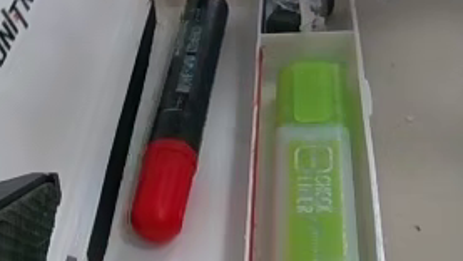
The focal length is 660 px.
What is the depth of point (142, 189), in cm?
20.5
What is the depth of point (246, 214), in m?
0.21
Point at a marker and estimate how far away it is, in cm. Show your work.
Location: (171, 158)
Endpoints: (158, 110), (203, 122)
Apparent span = sqrt((203 - 158)**2 + (122 - 110)**2) = 47 px
Physical span ~ 1.6 cm
Distance = focal length * physical span / apparent span = 660 * 1.6 / 47 = 22.5 cm
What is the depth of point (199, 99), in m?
0.23
